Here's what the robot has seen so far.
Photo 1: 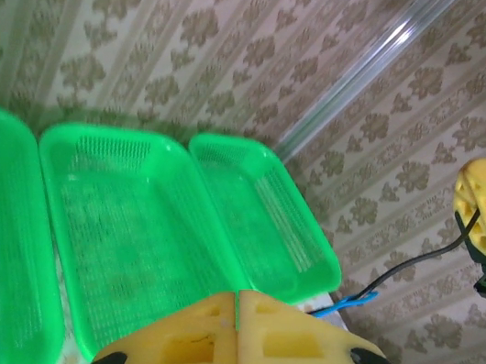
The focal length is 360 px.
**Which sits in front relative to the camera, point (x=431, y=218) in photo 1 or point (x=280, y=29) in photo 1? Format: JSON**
{"estimate": "point (x=280, y=29) in photo 1"}

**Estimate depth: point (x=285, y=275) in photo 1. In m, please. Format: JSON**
{"estimate_m": 0.768}

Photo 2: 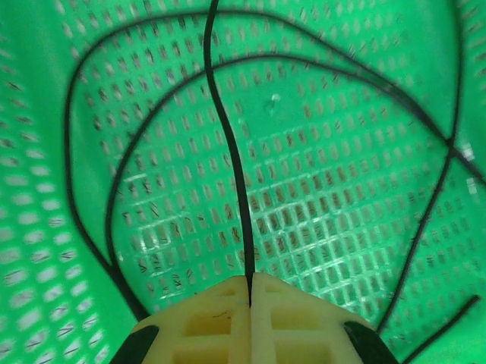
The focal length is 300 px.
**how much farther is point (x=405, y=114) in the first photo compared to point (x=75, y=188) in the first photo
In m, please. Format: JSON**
{"estimate_m": 0.188}

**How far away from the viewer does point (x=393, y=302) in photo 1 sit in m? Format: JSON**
{"estimate_m": 0.781}

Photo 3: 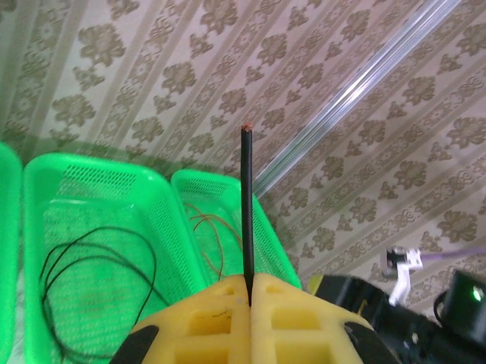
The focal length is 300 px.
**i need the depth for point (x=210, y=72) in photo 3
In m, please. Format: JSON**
{"estimate_m": 0.572}

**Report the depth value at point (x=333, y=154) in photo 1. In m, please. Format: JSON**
{"estimate_m": 0.891}

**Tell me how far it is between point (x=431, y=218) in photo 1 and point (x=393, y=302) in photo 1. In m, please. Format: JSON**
{"estimate_m": 0.203}

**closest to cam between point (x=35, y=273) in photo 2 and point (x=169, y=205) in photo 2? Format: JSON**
{"estimate": "point (x=35, y=273) in photo 2"}

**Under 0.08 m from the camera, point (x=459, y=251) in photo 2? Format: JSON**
{"estimate": false}

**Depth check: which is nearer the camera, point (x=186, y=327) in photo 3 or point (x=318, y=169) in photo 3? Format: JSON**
{"estimate": "point (x=186, y=327) in photo 3"}

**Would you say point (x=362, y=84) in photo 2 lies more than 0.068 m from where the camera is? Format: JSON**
{"estimate": true}

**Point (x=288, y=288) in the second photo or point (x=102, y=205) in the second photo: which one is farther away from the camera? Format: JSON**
{"estimate": "point (x=102, y=205) in the second photo"}

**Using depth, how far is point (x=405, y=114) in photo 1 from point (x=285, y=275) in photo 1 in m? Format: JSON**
{"estimate_m": 0.431}

